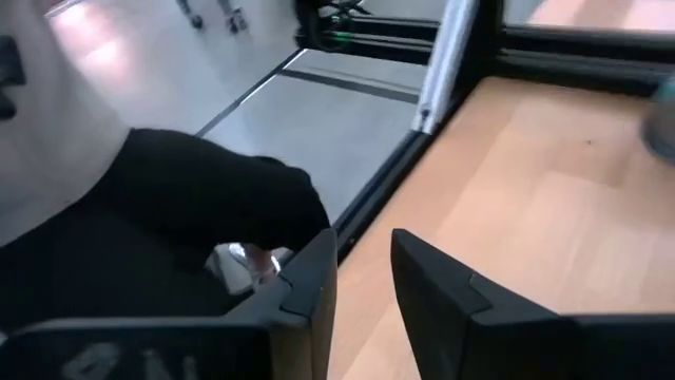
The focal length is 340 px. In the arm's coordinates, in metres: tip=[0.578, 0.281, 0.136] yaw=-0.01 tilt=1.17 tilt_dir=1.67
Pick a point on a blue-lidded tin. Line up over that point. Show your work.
Blue-lidded tin: pixel (659, 122)
Spot straight below the gripper: (408, 374)
Gap right in the picture ≈ 0.209 m
Gap up in the picture ≈ 0.148 m
Picture right, in the arm's axes = (cos(yaw), sin(yaw)) = (cos(-0.01), sin(-0.01)) = (1.000, -0.010)
Picture up, in the arm's axes = (-sin(yaw), cos(yaw)) = (0.010, 1.000)
Move = gap right × picture right + gap up × picture up = 0.209 × (1.000, -0.010) + 0.148 × (0.010, 1.000) = (0.210, 0.146) m
Target = tip + move = (0.578, 0.281) + (0.210, 0.146) = (0.788, 0.427) m
Distance to move = √(0.210² + 0.146²) = 0.256 m
Lined up already (within 0.02 m)? 0.256 ≥ 0.02, so no
